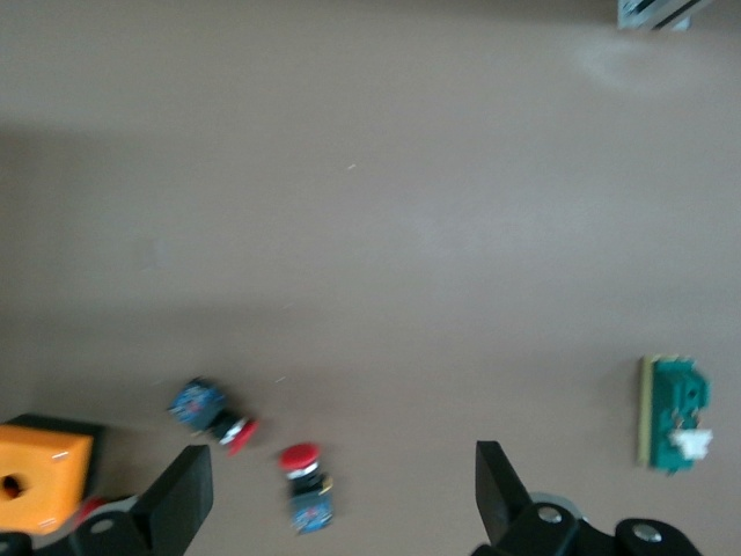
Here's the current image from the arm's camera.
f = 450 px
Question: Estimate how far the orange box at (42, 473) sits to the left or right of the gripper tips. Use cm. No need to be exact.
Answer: Looks like 27 cm to the left.

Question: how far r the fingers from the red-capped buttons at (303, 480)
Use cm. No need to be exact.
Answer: Around 30 cm to the red-capped buttons at (303, 480).

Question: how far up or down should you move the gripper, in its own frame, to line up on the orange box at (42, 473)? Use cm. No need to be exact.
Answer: Shift 11 cm down.

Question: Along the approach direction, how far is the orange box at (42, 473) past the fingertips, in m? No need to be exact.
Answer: It's 0.20 m.

